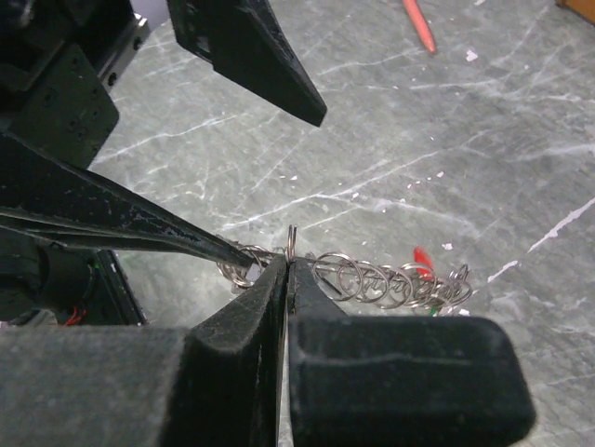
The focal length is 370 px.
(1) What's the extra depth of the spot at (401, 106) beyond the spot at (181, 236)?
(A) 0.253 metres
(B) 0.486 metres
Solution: (A)
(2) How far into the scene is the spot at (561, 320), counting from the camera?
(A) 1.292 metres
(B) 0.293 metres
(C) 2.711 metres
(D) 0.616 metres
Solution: (B)
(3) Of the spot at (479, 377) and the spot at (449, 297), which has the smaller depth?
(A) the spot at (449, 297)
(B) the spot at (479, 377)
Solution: (B)
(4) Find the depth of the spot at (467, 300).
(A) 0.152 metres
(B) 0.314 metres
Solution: (B)
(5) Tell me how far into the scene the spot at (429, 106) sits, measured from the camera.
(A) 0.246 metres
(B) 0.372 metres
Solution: (B)
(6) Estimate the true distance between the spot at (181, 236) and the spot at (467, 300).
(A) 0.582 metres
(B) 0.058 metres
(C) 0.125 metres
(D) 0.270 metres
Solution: (D)
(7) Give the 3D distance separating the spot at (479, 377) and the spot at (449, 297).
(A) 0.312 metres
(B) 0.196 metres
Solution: (A)
